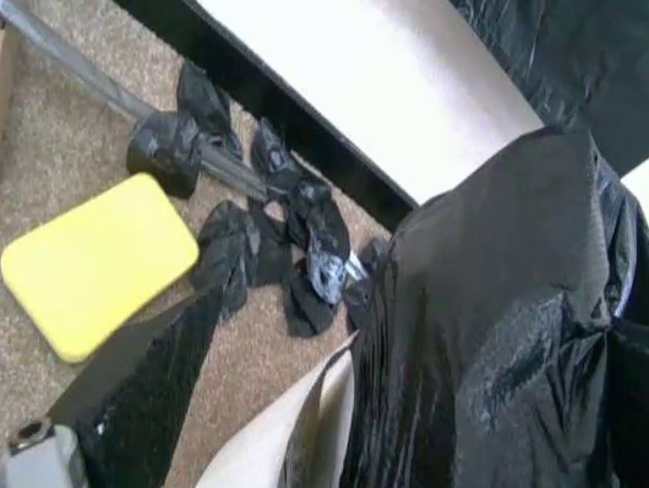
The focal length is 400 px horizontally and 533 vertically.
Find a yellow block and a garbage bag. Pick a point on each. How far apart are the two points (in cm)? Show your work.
Yellow block: at (87, 269), depth ≈ 27.3 cm
Garbage bag: at (163, 150), depth ≈ 32.8 cm
Gap in the image plane ≈ 8.0 cm
Depth gap = 32.8 - 27.3 = 5.5 cm
Distance = √(gap in the image plane² + depth gap²) = √(8.0² + 5.5²) = 9.7 cm
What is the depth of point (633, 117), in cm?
37.0
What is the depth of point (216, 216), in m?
0.378
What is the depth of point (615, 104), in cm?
36.4
